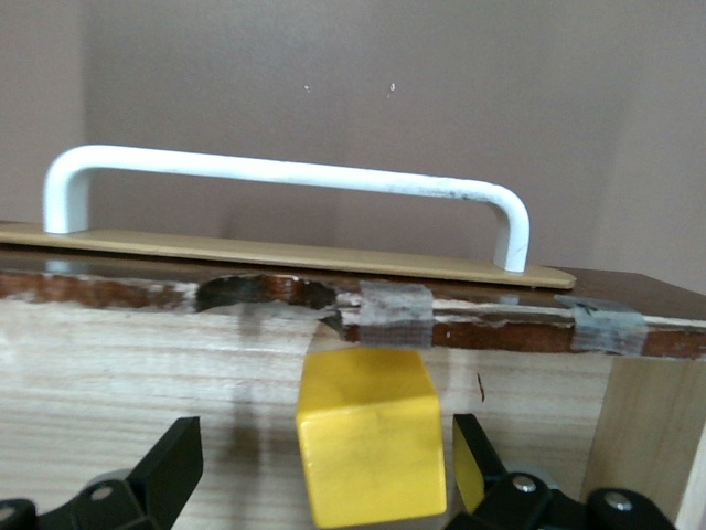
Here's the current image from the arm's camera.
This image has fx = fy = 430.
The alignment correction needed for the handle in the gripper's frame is 8.4 centimetres left and 9.0 centimetres up.
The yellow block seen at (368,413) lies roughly 3.1 centimetres from the fingertips.
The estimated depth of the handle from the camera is 13.9 centimetres.
